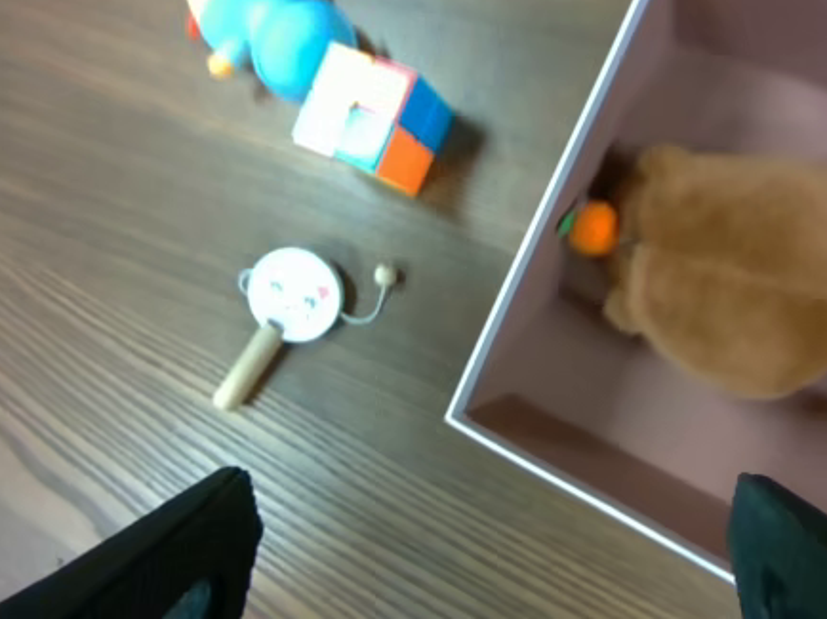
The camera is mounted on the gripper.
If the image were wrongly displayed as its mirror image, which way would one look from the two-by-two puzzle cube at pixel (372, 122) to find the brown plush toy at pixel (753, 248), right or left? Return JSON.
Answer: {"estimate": "left"}
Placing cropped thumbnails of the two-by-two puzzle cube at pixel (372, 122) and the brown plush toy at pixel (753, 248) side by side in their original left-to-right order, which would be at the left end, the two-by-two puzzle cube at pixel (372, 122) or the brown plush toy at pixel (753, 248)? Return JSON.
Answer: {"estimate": "the two-by-two puzzle cube"}
